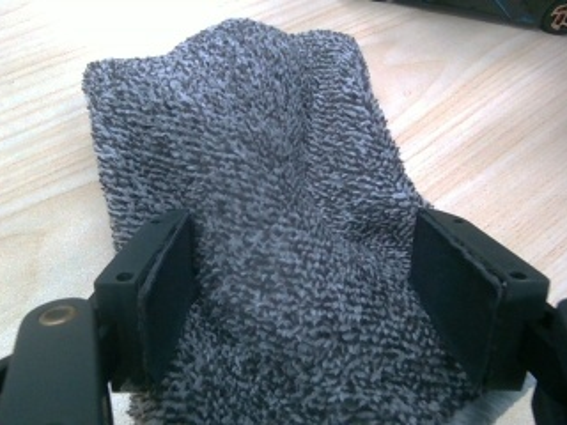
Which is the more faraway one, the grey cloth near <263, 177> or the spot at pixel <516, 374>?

the grey cloth near <263, 177>

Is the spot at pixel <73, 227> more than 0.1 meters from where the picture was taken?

yes

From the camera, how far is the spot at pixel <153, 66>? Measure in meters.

about 0.101 meters

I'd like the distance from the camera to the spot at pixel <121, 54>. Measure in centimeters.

about 15.6 centimeters

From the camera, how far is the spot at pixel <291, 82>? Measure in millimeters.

about 112 millimeters

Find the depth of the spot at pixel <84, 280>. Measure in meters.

about 0.113 meters

